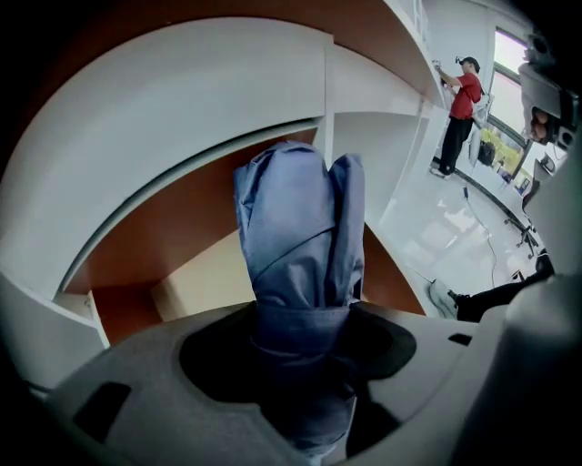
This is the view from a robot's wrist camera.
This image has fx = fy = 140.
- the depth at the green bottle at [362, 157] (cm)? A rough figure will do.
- I can't spot any green bottle.
- Estimate the camera's range to the folded umbrella at [300, 245]. Measure in cm. A rough figure will do.
- The folded umbrella at [300, 245] is at a depth of 9 cm.
